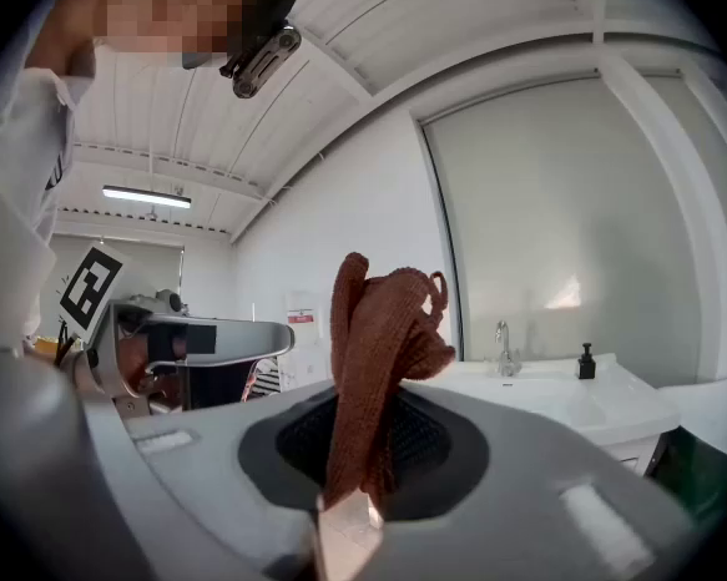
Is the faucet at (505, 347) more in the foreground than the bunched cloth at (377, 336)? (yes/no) No
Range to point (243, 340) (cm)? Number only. 11.5
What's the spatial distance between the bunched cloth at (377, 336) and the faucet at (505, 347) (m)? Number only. 0.902
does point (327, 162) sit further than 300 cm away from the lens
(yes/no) No
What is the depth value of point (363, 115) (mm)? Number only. 1256
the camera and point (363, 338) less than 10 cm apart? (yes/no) Yes
